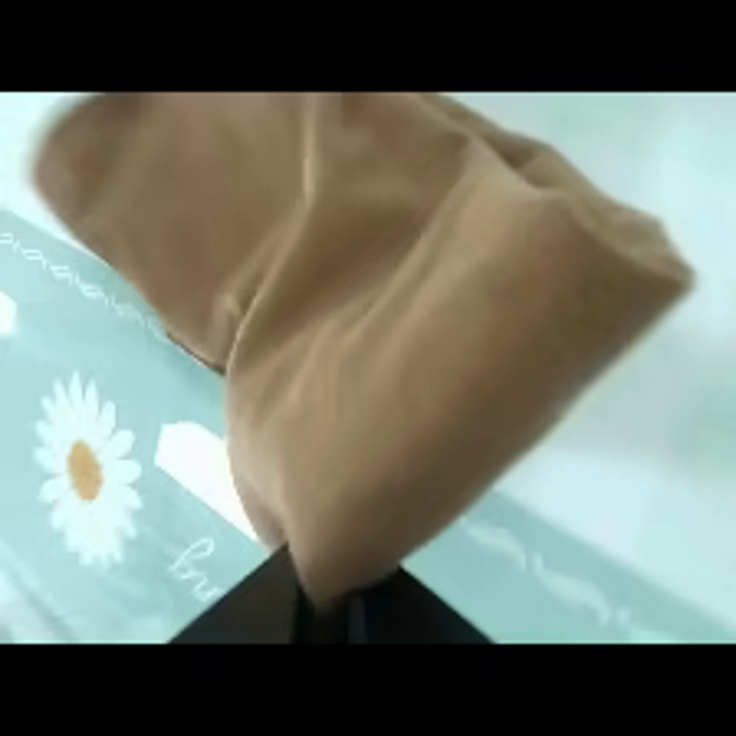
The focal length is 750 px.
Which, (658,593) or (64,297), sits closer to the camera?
(658,593)

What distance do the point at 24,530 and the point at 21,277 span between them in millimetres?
191

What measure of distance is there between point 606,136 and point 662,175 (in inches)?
0.89

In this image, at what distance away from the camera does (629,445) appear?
26.5cm

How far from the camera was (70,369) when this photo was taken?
49.6 cm

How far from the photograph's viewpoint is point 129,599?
1.608ft

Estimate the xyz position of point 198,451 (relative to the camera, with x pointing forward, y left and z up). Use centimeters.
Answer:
(42.2, 6.8, -2.4)

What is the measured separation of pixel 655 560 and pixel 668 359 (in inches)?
2.83

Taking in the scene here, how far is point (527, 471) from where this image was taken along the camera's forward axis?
292mm

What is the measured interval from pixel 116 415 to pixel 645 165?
1.100 ft

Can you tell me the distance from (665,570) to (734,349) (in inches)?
3.18

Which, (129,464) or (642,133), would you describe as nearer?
(642,133)

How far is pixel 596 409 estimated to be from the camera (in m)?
0.270

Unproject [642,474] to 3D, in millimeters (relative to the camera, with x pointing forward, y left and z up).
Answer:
(264, -113, -23)

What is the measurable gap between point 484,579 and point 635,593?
6.0 centimetres

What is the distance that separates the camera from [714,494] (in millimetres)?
251

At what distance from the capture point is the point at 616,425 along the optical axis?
0.267 metres

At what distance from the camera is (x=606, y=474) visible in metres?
0.272

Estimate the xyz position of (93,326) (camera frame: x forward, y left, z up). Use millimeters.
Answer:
(473, 142, 52)

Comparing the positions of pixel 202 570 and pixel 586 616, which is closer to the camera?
pixel 586 616

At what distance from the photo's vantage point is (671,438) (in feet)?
0.838
